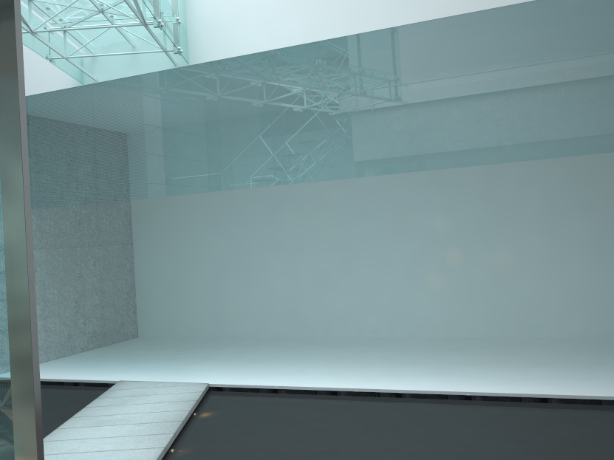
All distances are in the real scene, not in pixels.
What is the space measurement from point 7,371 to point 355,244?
17.7 feet

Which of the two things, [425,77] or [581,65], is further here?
[425,77]

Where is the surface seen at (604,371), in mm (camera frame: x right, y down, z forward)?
(2234, 1064, 4942)

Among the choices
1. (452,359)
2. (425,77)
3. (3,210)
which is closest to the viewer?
(3,210)

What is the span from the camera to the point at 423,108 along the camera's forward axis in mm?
4701

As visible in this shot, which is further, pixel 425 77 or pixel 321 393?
pixel 321 393

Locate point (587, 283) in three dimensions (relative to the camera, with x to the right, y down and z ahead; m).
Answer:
(2.74, 0.52, 6.42)

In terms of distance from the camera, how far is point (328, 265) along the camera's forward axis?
7446 millimetres

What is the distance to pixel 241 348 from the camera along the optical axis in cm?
705

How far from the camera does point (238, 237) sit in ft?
25.9

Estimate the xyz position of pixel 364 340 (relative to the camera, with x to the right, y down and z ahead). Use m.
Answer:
(0.62, 1.19, 7.07)

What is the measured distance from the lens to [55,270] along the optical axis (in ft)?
23.6

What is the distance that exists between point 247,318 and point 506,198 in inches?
130

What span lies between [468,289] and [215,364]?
2.70 metres

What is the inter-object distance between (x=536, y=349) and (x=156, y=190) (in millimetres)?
3676

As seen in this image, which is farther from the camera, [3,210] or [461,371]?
[461,371]

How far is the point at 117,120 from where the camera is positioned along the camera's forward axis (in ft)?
18.8

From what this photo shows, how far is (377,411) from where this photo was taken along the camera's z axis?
14.6 feet

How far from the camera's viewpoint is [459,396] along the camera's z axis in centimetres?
463

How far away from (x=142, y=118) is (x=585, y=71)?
11.5 ft

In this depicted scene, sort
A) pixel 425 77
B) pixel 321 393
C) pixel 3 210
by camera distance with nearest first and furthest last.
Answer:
pixel 3 210
pixel 425 77
pixel 321 393

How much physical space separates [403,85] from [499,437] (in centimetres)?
248

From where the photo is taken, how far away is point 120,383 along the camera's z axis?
5.63 metres
